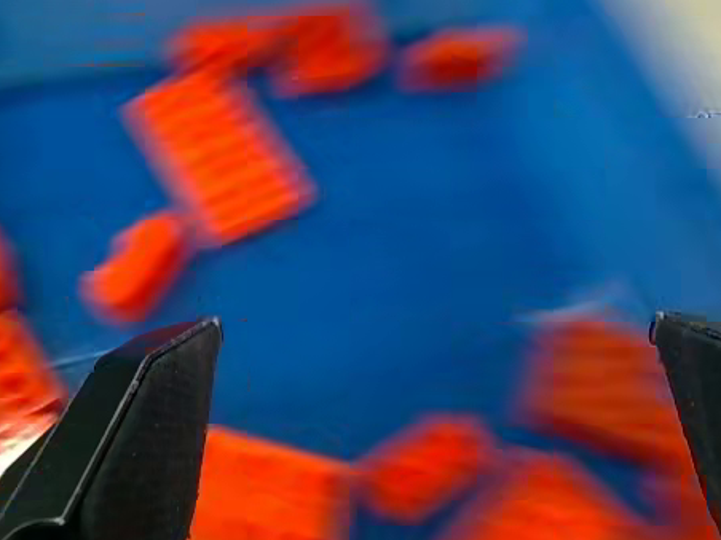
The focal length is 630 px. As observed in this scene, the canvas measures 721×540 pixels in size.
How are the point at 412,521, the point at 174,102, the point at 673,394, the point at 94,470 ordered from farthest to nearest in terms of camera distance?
the point at 174,102, the point at 412,521, the point at 673,394, the point at 94,470

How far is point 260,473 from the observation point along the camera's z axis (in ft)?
0.52

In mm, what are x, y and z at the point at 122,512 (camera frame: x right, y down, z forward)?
(-25, 25, 63)

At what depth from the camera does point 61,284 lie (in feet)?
0.60

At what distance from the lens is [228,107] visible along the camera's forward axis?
0.22 m

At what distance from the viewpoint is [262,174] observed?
0.21 m

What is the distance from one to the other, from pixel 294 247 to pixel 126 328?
57mm

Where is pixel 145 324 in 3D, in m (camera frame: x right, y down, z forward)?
(-0.063, 0.016, 0.183)

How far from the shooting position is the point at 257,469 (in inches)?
6.28

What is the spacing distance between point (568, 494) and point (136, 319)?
131 millimetres

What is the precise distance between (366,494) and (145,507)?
102 millimetres

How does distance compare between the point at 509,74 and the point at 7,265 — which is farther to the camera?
the point at 509,74

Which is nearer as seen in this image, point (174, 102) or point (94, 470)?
point (94, 470)

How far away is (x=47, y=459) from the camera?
0.06 metres

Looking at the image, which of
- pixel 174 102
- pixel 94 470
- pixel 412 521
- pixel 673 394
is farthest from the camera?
pixel 174 102

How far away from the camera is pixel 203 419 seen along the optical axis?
9.2 cm

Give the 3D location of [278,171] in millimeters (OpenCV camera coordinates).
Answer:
(-28, -33, 213)

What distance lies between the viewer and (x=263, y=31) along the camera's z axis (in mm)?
233

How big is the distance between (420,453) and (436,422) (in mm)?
10

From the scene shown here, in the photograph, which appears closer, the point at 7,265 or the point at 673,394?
the point at 673,394

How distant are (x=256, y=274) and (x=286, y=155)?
1.91 inches

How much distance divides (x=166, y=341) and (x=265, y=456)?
89mm

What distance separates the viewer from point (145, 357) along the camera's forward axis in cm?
7.6
